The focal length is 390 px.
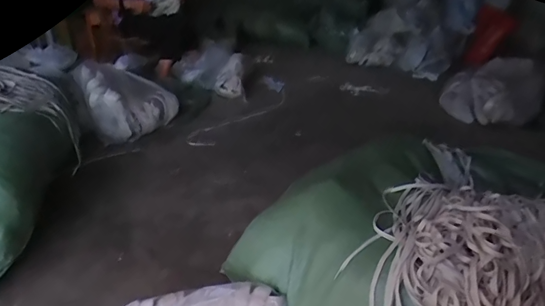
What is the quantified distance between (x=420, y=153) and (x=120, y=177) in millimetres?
1097

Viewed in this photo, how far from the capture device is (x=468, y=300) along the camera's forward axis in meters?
0.548

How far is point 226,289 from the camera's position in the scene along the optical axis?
0.760 metres

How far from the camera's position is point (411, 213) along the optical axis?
791 mm

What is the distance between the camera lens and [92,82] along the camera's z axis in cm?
167.4

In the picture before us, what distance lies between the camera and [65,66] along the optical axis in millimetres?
1948

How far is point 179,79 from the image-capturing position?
228.8 cm

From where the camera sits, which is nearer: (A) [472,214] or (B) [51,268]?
(A) [472,214]

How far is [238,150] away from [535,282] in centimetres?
168.0

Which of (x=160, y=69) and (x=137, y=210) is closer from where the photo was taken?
(x=137, y=210)

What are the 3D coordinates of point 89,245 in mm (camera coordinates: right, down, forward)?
(-590, 299, 1253)

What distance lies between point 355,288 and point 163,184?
0.978 m

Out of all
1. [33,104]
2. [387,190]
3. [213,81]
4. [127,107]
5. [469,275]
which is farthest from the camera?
[213,81]

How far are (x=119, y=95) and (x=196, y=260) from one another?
95.2cm

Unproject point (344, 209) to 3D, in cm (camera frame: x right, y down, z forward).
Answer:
(13.8, 10.9, 74.7)

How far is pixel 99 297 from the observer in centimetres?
99.5

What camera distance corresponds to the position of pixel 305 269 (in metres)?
0.723

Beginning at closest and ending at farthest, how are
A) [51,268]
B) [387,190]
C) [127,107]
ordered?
[387,190]
[51,268]
[127,107]

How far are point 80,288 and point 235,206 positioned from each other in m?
0.546

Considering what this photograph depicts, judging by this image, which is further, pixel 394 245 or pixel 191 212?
pixel 191 212

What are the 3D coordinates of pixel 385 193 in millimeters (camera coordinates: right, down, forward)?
(247, 89, 852)

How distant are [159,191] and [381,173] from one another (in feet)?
2.863

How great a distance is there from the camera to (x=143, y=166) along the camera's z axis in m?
1.560
